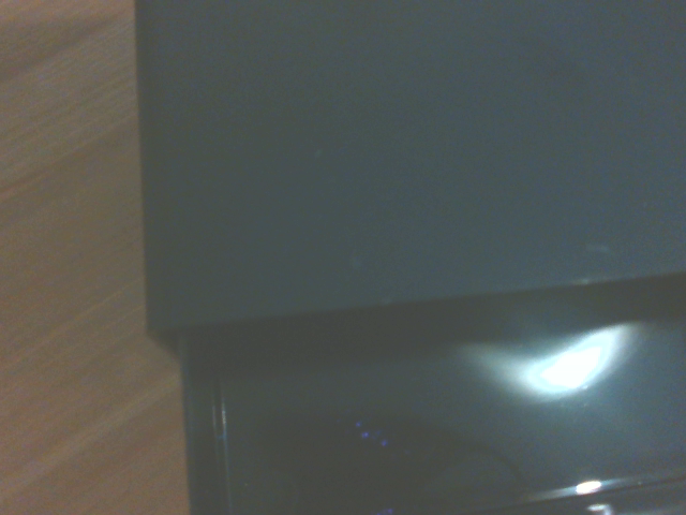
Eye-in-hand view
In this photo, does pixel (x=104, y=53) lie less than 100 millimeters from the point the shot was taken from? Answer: No
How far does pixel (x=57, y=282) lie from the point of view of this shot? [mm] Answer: Around 265 millimeters
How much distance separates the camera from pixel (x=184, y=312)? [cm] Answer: Around 10.8 centimeters
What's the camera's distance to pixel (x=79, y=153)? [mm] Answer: Around 280 millimeters
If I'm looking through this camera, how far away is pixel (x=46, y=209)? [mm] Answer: Around 273 millimeters
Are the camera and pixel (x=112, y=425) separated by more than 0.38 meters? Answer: No
